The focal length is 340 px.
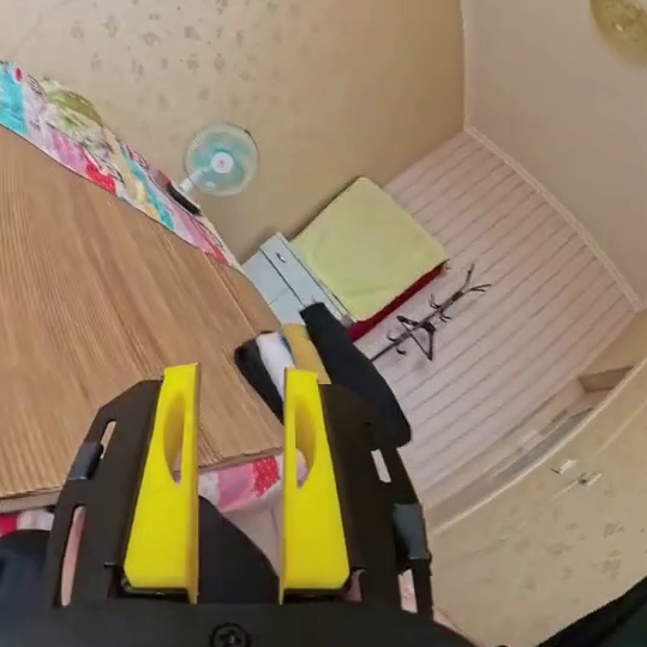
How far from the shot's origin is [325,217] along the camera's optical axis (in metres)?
3.43

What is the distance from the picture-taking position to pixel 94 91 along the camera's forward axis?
1371 millimetres

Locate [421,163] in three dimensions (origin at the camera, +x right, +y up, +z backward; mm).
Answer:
(1181, 1833, -3692)

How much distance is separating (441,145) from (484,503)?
3.67 m

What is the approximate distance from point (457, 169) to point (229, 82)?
106.24 inches

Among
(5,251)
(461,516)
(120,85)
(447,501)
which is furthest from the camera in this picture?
(447,501)

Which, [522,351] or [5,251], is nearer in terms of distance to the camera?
[5,251]

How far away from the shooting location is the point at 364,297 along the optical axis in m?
3.23

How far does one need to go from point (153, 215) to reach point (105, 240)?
0.58 meters

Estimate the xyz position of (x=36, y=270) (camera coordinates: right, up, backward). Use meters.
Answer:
(-0.427, 0.100, -0.390)

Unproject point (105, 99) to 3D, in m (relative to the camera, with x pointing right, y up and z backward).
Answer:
(-1.140, 1.360, -1.448)

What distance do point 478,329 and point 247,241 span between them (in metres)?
2.42

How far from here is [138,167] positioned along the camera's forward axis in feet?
5.29

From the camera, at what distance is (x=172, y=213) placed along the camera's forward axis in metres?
1.51

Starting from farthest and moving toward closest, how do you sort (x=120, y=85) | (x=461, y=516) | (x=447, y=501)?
(x=447, y=501) > (x=461, y=516) > (x=120, y=85)

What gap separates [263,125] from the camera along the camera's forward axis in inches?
91.37

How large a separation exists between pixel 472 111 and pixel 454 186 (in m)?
0.96

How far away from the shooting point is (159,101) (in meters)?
1.69

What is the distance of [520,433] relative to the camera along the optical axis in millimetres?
2953

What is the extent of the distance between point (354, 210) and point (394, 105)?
1.12m

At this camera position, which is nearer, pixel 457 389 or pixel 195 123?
pixel 195 123

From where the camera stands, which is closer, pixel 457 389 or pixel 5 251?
pixel 5 251

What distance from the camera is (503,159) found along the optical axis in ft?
11.51
